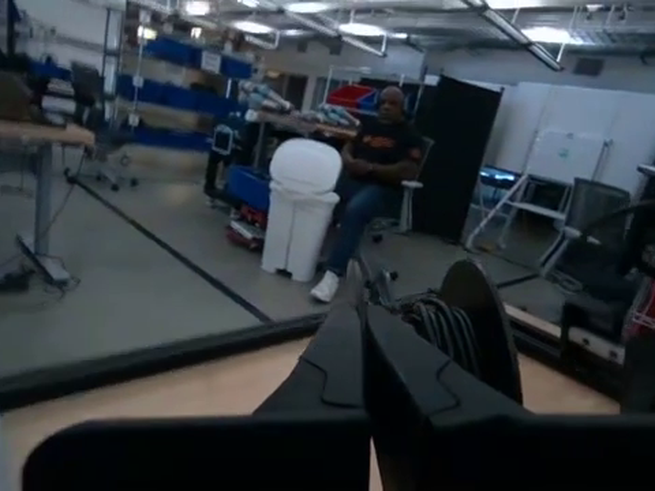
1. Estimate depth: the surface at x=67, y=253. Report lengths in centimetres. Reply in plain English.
The surface at x=67, y=253 is at a depth of 255.8 cm.
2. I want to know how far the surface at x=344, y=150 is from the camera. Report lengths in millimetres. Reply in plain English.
The camera sees the surface at x=344, y=150 at a depth of 2972 mm.
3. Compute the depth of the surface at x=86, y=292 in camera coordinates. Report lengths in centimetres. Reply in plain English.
The distance from the camera to the surface at x=86, y=292 is 215.9 cm.
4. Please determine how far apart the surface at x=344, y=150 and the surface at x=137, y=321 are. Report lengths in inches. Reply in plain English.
Straight-line distance, the surface at x=344, y=150 to the surface at x=137, y=321: 66.7 in.
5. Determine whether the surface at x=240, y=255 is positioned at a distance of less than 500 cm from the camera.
Yep
